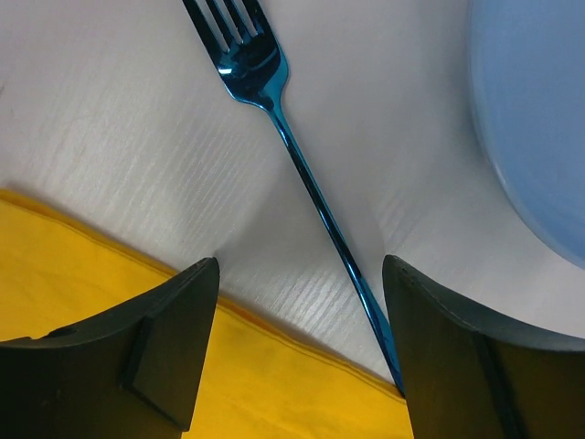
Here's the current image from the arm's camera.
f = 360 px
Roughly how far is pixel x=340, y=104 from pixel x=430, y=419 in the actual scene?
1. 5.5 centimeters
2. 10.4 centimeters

2

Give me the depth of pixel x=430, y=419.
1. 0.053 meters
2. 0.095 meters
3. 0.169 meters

2

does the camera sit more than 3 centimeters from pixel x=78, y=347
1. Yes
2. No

1

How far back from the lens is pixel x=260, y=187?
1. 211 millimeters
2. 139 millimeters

2

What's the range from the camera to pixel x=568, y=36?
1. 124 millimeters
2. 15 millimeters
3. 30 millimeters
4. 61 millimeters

1

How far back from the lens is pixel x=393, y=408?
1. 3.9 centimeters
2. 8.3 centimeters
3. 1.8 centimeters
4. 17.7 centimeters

4

